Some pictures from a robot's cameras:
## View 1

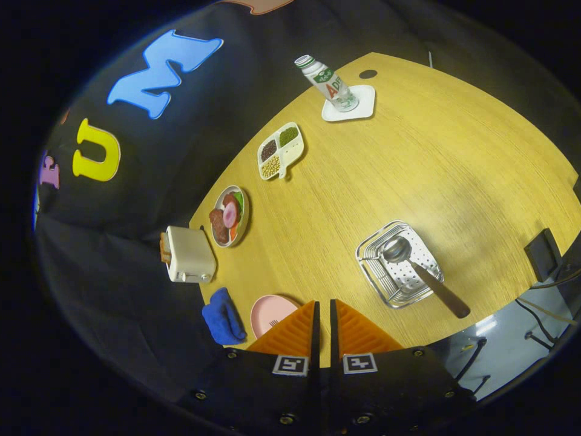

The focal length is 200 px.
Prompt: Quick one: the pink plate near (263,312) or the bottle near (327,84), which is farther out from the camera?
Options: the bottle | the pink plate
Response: the pink plate

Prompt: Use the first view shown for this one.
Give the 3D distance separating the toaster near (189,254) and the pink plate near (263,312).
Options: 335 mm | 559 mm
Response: 335 mm

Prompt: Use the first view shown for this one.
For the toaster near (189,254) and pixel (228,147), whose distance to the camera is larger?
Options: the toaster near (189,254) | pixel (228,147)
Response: pixel (228,147)

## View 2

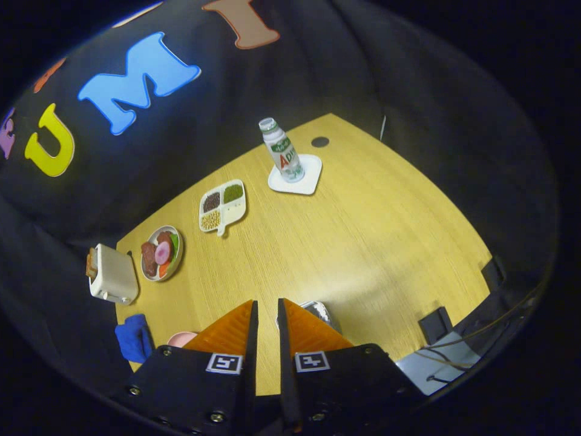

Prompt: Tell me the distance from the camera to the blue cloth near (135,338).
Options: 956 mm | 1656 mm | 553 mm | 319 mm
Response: 319 mm

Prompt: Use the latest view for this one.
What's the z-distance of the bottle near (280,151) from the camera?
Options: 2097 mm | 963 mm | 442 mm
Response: 442 mm

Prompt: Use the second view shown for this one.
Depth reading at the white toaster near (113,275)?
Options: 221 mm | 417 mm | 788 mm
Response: 417 mm

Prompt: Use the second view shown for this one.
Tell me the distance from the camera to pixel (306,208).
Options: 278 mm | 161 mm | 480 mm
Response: 480 mm

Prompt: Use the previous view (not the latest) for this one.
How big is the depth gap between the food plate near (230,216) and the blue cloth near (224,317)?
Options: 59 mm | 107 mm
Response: 107 mm

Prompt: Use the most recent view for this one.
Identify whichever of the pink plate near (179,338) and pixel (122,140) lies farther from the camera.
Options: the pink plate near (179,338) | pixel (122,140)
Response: pixel (122,140)

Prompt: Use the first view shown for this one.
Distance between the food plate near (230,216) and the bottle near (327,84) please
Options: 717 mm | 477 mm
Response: 477 mm

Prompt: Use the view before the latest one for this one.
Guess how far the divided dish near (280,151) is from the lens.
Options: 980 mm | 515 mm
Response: 515 mm

